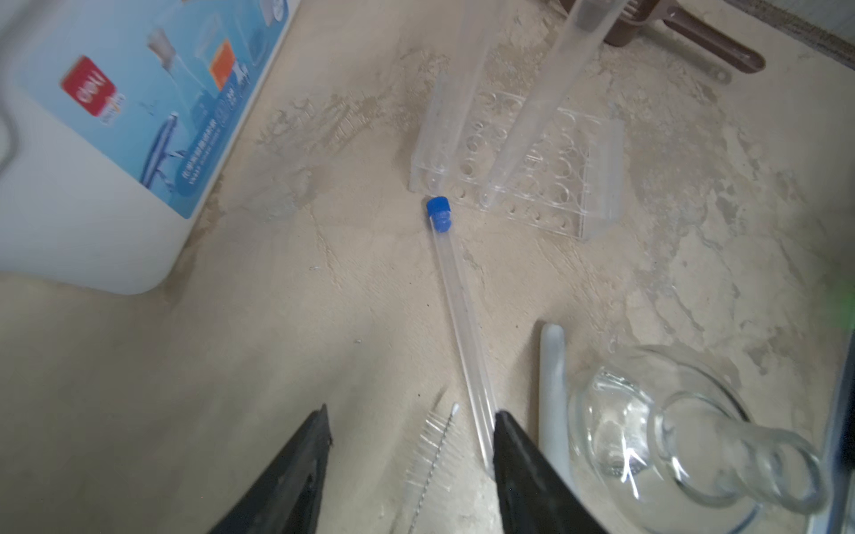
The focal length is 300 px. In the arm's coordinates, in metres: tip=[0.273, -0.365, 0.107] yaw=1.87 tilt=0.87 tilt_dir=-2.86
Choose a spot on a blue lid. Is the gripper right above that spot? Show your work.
Blue lid: pixel (437, 204)
Spot straight below the gripper: (404, 413)
Offset right in the image ≈ 0.022 m
Offset up in the image ≈ 0.120 m
Image right, in the arm's axes = (cos(yaw), sin(yaw)) = (cos(1.87), sin(1.87)) = (-0.295, 0.956)
Image up, in the arm's axes = (-sin(yaw), cos(yaw)) = (-0.956, -0.295)
Move = offset right × image right + offset up × image up = 0.022 × (-0.295, 0.956) + 0.120 × (-0.956, -0.295) = (-0.121, -0.014) m
New position = tip + move = (0.273, -0.365) + (-0.121, -0.014) = (0.152, -0.379) m
Length of the move = √((-0.121)² + (-0.014)²) = 0.122 m
Lined up (within 0.02 m)? 0.122 ≥ 0.02, so no
